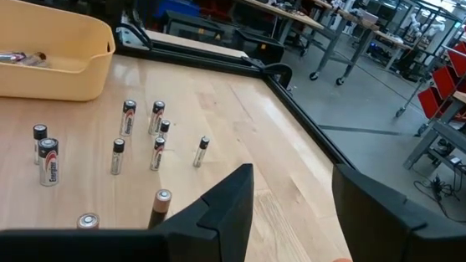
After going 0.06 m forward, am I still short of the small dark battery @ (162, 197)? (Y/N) Y
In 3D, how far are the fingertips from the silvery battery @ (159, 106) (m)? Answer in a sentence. The silvery battery @ (159, 106) lies roughly 0.266 m from the fingertips.
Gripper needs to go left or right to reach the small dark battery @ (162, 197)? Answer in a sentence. Relative to my fingers, the small dark battery @ (162, 197) is on my left.
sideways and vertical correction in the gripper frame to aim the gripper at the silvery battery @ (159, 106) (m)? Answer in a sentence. The alignment correction needed for the silvery battery @ (159, 106) in the gripper's frame is 0.144 m left and 0.038 m down.
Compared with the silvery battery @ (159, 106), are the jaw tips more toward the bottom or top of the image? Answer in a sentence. The jaw tips are nearer the bottom of the image than the silvery battery @ (159, 106).
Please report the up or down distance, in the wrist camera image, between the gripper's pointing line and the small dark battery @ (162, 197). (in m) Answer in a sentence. The vertical component of the small dark battery @ (162, 197)'s offset from the gripper axis, in the wrist image, is 0.079 m down.
